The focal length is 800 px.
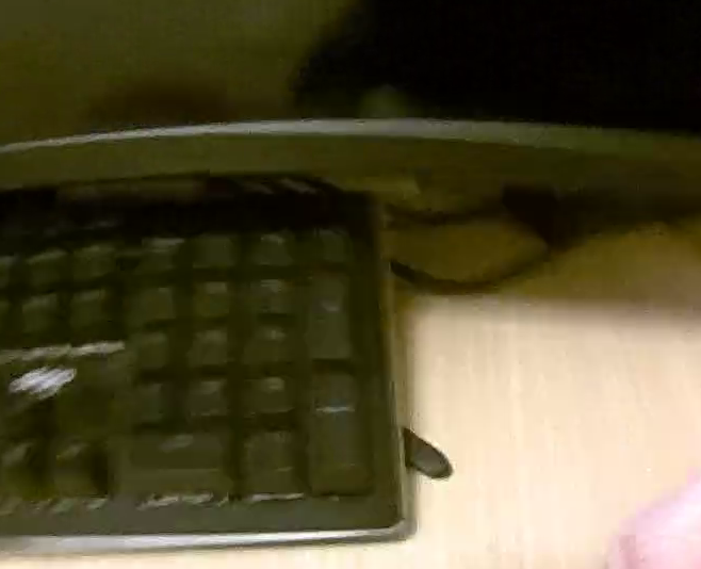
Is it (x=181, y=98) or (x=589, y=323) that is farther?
(x=589, y=323)

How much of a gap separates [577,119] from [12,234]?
0.616 ft

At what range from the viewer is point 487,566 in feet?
0.70

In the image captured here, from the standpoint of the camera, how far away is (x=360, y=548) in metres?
0.22

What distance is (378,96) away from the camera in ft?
0.74

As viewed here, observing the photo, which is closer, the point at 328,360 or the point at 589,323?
the point at 328,360

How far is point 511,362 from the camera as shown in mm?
294

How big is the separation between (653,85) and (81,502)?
199mm

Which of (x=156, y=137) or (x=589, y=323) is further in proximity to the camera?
(x=589, y=323)

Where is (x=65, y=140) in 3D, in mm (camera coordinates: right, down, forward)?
(-87, -47, 234)

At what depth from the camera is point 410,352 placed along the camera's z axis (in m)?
0.30

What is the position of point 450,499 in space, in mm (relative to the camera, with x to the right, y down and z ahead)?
(30, 65, 237)

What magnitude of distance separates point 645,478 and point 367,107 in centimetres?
14.4

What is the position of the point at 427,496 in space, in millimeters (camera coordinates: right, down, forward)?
(23, 64, 238)

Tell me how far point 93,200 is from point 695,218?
0.924ft

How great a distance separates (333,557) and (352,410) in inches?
1.65

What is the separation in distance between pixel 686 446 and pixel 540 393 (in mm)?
55

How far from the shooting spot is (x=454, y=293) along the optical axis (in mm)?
331

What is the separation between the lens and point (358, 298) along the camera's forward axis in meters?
0.25

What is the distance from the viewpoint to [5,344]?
23.6cm

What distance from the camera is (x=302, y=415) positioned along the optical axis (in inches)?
8.73
